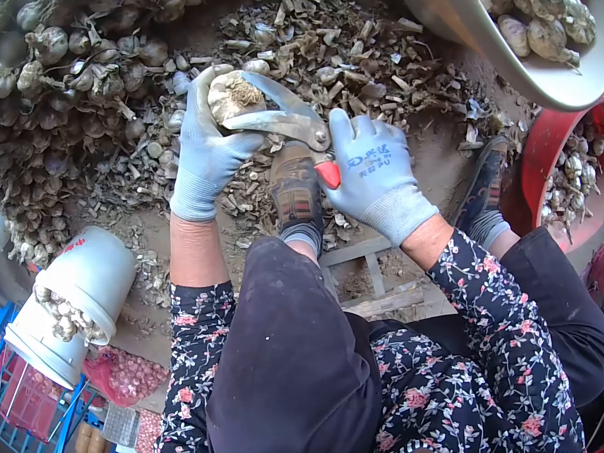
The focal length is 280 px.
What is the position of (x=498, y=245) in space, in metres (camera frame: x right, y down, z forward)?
(0.366, 0.035, 0.420)

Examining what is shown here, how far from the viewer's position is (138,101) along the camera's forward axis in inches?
15.41

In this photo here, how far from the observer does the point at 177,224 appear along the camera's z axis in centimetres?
27.2

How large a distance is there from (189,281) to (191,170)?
0.409ft

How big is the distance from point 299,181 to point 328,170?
0.591ft

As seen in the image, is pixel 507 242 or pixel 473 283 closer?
pixel 473 283

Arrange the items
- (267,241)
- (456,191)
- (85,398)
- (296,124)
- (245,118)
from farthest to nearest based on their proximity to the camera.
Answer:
(85,398)
(456,191)
(267,241)
(296,124)
(245,118)

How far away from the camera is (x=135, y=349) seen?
105.5cm

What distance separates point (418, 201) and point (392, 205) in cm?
2.9

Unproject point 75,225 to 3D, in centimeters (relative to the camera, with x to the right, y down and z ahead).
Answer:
(-64.7, -0.2, 59.9)

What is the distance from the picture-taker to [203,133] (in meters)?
0.232

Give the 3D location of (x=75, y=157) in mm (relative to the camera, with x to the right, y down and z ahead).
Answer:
(-489, -151, 441)

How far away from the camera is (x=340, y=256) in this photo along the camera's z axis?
0.597 metres

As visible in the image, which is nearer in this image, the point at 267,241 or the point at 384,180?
the point at 384,180

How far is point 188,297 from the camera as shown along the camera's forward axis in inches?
11.52

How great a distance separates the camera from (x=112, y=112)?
351 millimetres

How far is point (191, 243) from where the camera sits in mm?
277

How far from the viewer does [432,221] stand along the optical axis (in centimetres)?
26.3

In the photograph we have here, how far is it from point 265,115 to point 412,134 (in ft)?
1.012

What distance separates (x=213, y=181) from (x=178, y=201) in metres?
0.046

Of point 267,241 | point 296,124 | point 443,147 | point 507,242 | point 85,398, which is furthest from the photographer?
point 85,398

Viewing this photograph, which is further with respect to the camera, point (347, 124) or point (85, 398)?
point (85, 398)

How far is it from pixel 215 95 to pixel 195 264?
0.576 ft
